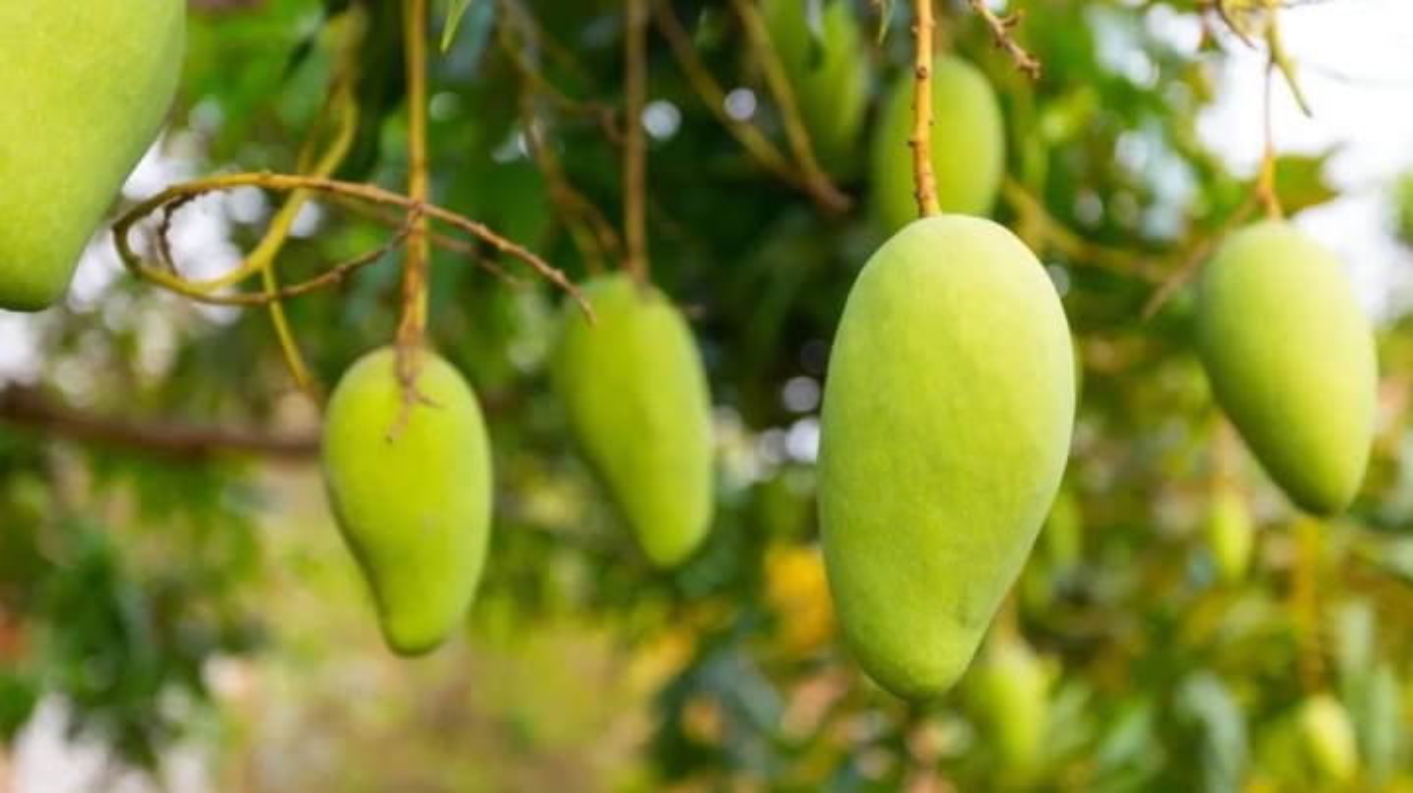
When the fruit stalk near (x=1308, y=601) and the point at (x=1317, y=350) are compared by distance to the camera, the closer is the point at (x=1317, y=350).
The range from the camera to the green mango near (x=941, y=444) is 0.648 m.
The scene depth at the thin twig near (x=320, y=187) is 0.737 m.
The camera sees the point at (x=12, y=97) at a depth of 0.636 m.
